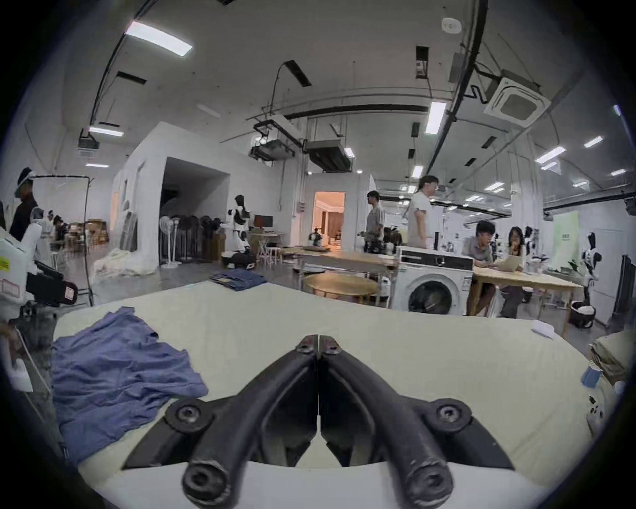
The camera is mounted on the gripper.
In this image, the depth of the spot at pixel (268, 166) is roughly 19.1 feet.
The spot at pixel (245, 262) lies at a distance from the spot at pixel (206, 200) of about 9.4 feet.
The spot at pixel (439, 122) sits 8.6 feet from the camera.
